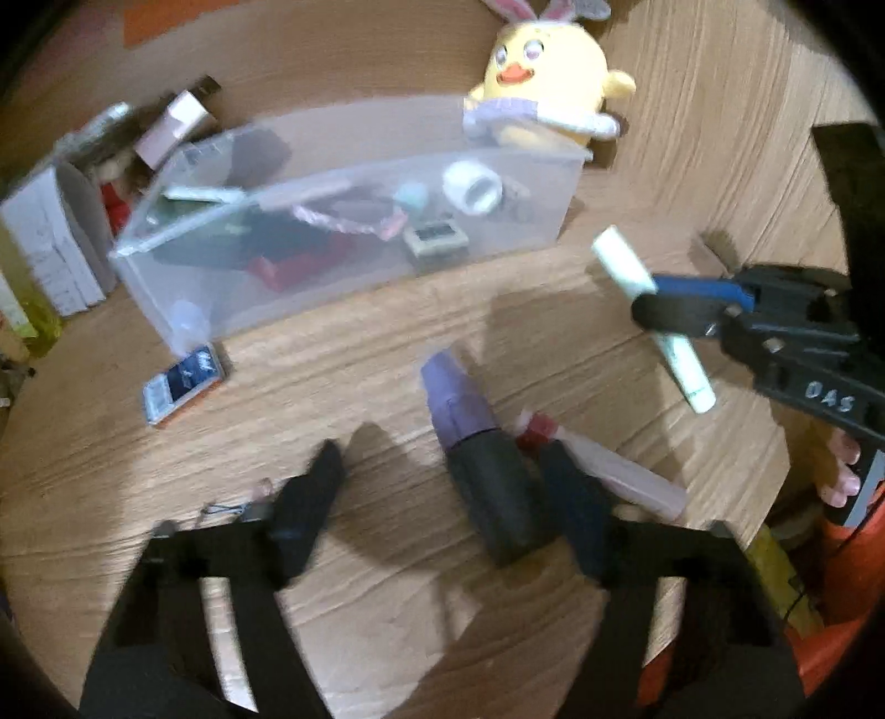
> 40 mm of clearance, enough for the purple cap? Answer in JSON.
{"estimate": true}
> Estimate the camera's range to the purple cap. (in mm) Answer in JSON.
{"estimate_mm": 125}
